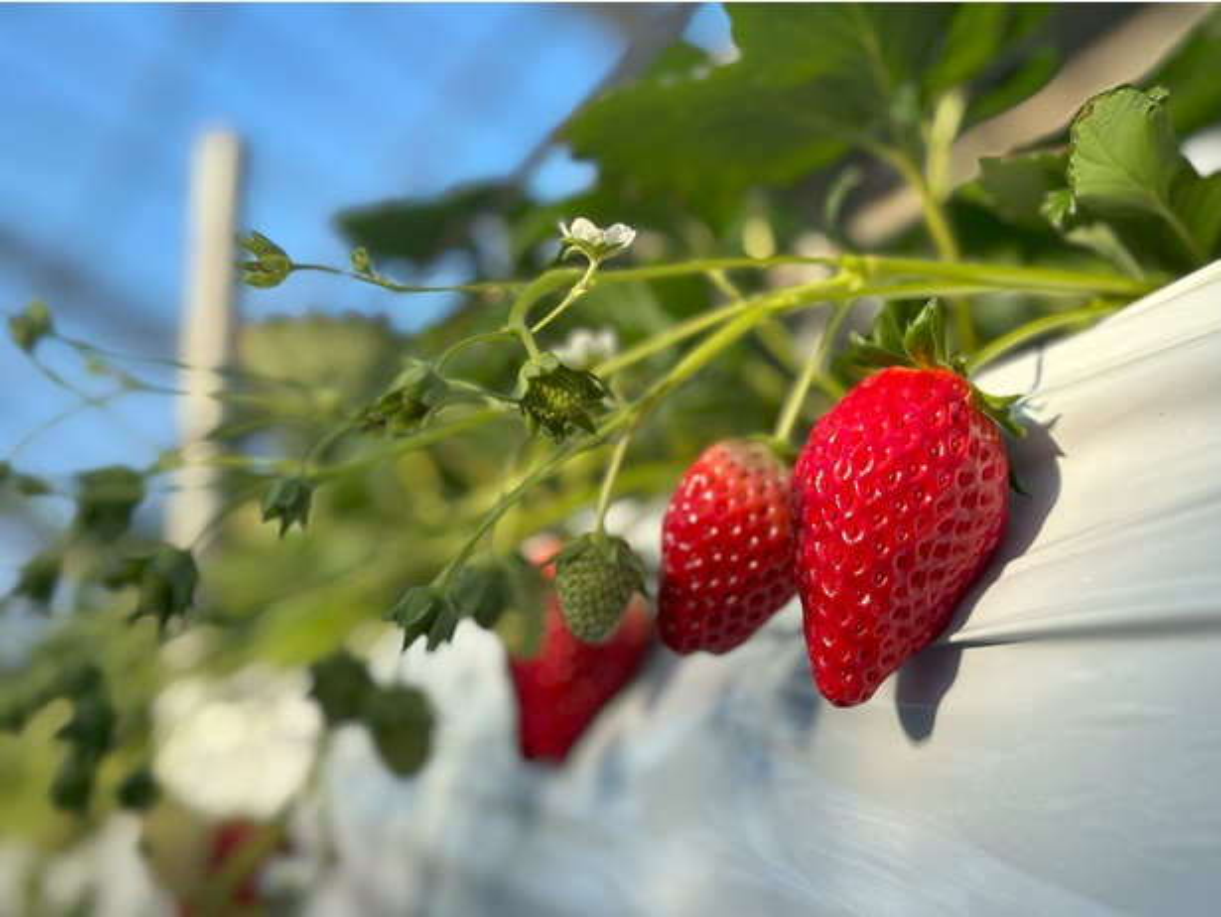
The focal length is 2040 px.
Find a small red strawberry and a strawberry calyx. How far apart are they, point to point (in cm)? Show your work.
Small red strawberry: at (894, 509), depth ≈ 28.7 cm
Strawberry calyx: at (922, 356), depth ≈ 29.9 cm
Difference across the image ≈ 2.3 cm
Depth difference = 29.9 - 28.7 = 1.2 cm
Distance = √(difference across the image² + depth difference²) = √(2.3² + 1.2²) = 2.6 cm
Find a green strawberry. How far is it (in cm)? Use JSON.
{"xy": [596, 584], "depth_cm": 30.8}
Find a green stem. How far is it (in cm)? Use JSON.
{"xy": [402, 447], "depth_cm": 33.9}
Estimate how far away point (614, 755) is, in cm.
41.3
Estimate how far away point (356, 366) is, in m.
0.489
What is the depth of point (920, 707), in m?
0.305
